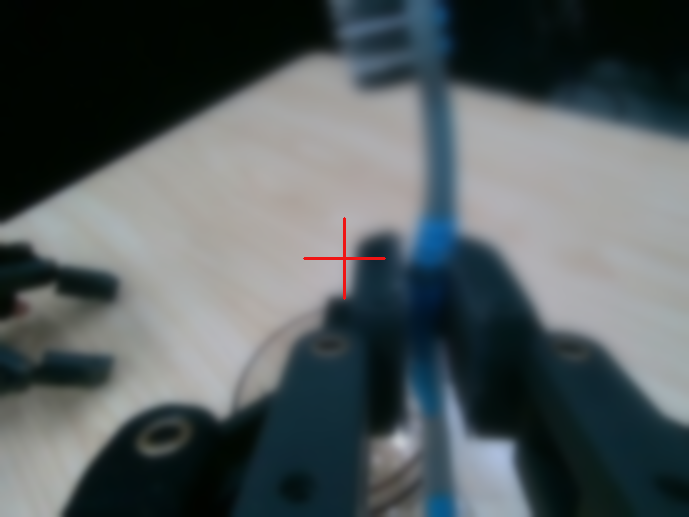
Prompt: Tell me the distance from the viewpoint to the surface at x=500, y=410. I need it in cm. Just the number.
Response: 7.8

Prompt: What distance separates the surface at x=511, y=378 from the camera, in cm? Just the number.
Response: 7.6

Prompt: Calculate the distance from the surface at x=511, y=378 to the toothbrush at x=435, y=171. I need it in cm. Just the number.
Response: 4.0

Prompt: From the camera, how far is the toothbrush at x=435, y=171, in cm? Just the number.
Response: 8.7

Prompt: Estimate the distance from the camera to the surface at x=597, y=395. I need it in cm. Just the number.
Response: 5.9

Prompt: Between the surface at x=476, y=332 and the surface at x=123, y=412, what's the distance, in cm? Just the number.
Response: 29.1

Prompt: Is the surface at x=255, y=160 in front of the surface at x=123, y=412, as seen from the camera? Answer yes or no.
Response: No.

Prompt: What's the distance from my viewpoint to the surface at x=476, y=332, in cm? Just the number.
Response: 7.6

